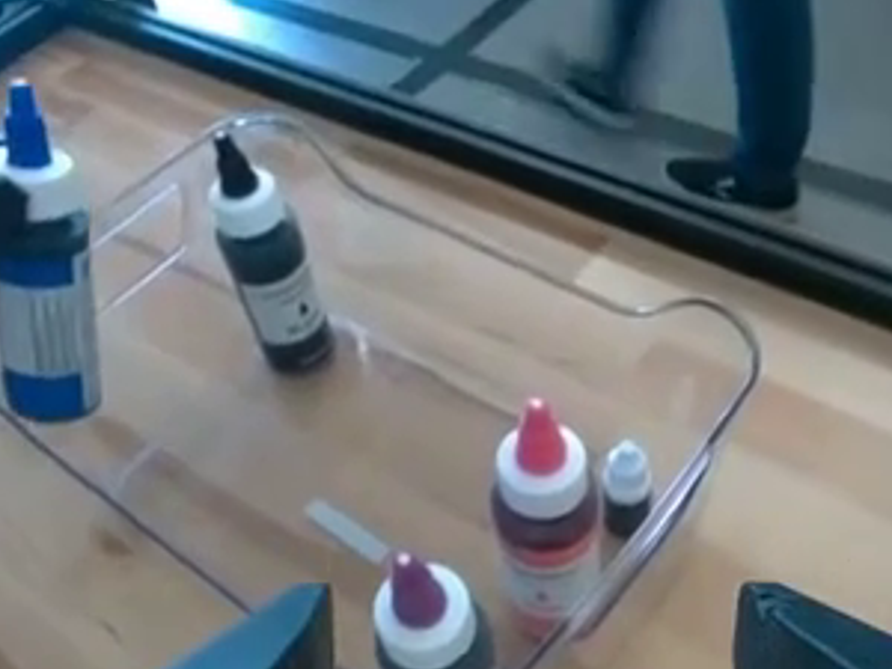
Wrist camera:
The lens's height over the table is 338 millimeters.
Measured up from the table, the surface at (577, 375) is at 0 millimeters.
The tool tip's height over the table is 238 millimeters.
